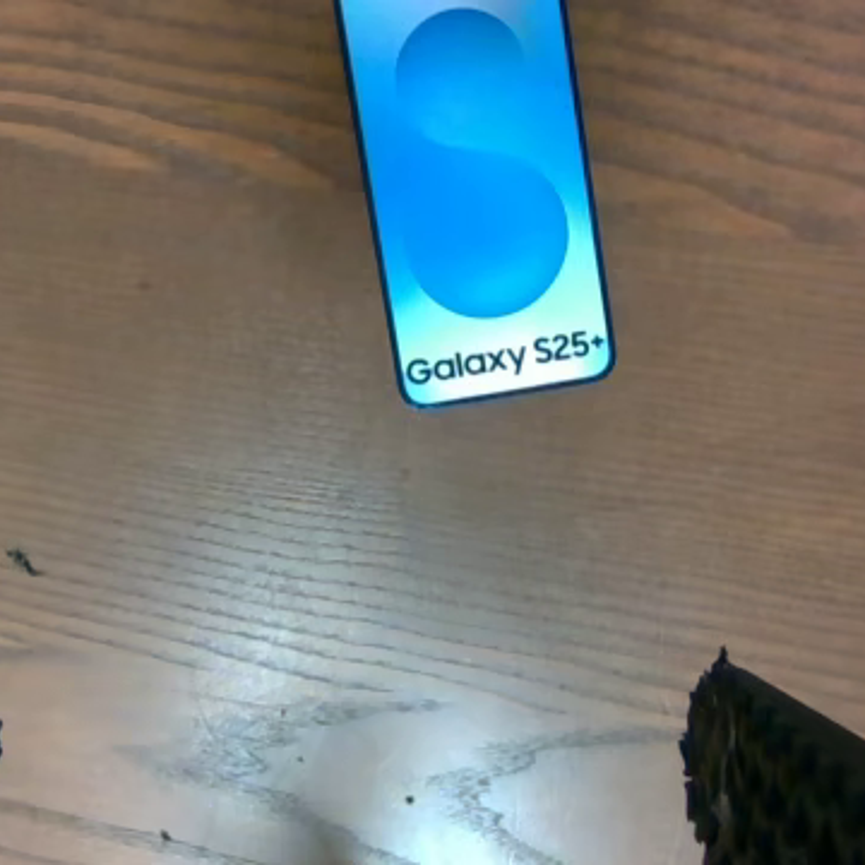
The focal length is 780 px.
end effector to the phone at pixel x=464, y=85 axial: 0.21 m
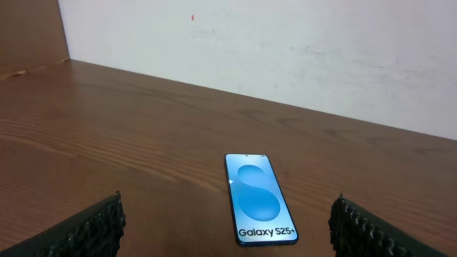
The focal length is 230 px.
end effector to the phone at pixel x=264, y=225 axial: 0.13 m
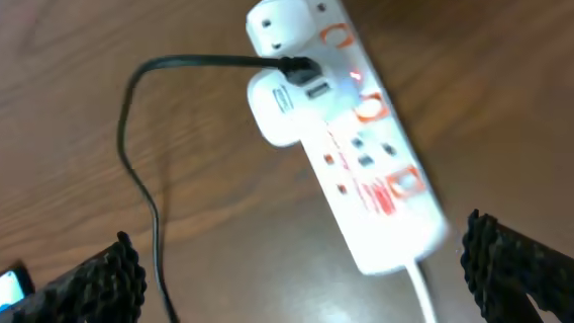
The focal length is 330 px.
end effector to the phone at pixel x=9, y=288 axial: 0.17 m
